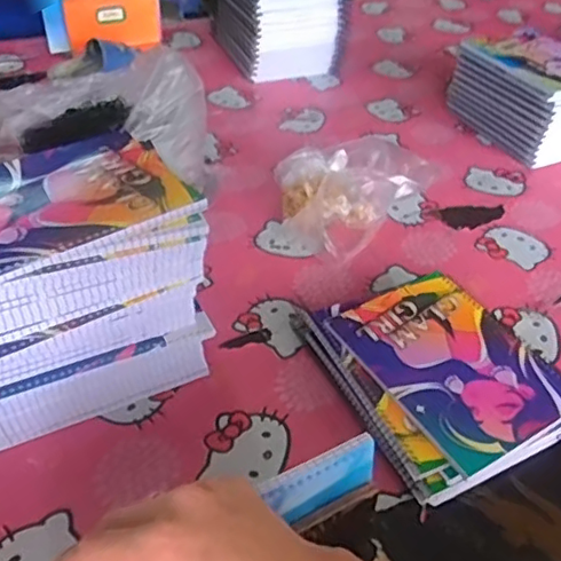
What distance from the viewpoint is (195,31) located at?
4.299ft

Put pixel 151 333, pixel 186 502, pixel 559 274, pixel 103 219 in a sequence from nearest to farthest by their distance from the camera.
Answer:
pixel 186 502
pixel 103 219
pixel 151 333
pixel 559 274

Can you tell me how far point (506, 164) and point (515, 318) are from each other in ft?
1.07

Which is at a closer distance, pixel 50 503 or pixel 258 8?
pixel 50 503

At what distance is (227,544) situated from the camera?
0.31 meters

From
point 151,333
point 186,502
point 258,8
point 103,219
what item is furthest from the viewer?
point 258,8

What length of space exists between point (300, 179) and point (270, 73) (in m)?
0.39

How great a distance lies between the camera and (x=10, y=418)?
0.57 meters

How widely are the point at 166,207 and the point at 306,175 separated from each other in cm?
32.0

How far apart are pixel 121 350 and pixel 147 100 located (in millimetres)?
307

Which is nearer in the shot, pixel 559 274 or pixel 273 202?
pixel 559 274

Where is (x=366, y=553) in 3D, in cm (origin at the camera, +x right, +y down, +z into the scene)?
(6.7, 20.8, 51.7)

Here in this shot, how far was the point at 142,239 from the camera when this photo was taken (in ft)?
1.64

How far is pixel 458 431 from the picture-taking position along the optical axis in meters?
0.55

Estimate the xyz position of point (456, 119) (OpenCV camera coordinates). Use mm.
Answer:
(288, -264, 1062)

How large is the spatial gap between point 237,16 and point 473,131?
17.53 inches

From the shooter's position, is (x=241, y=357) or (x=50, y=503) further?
(x=241, y=357)

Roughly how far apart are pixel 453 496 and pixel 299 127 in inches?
26.06

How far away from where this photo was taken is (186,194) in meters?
0.54

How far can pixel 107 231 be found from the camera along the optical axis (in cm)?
49.9

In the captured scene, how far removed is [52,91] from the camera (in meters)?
0.85

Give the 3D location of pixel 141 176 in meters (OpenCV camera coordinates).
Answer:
(-0.117, -0.088, 0.562)

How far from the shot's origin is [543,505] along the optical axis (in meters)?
0.55
